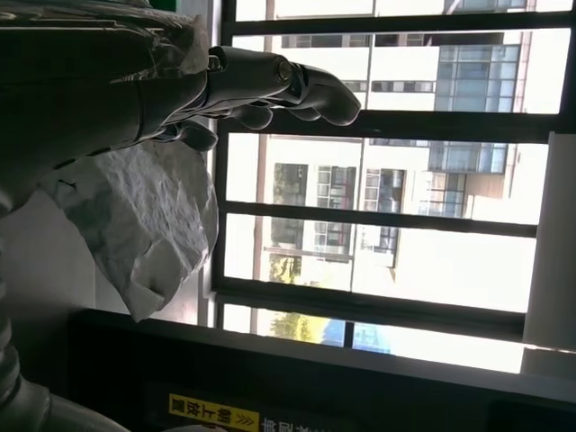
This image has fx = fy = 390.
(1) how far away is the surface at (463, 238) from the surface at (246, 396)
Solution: Roughly 2.26m
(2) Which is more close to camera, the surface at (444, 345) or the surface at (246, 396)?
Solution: The surface at (246, 396)
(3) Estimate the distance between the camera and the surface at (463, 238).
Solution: Roughly 2.35m
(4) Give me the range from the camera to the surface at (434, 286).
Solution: Roughly 2.41m
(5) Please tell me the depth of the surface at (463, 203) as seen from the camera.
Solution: Roughly 2.34m
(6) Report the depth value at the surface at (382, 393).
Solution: Roughly 0.34m
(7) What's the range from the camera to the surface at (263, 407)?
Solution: Roughly 0.36m
